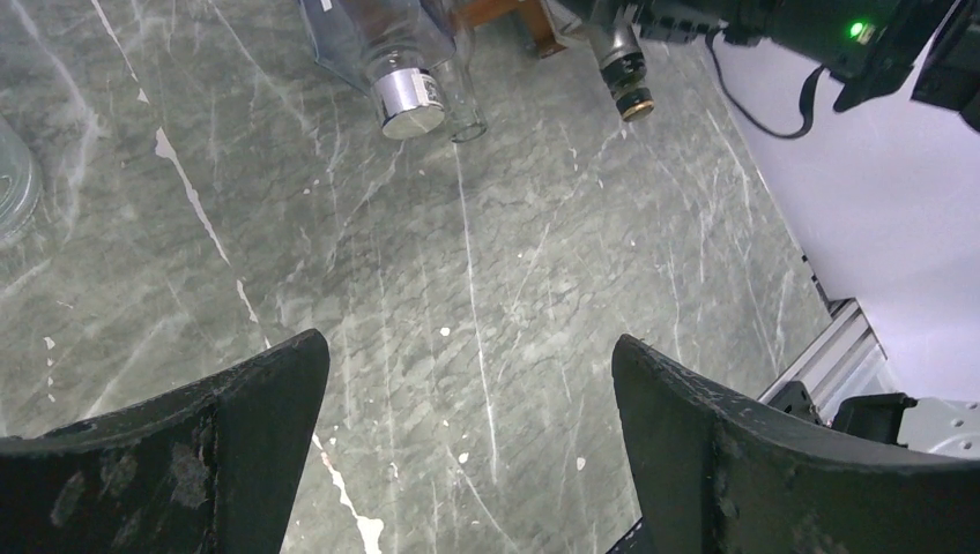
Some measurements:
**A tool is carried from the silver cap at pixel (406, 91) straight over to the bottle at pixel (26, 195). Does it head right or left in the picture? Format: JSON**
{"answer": "left"}

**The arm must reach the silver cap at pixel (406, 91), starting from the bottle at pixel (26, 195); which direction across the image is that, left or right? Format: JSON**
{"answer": "right"}

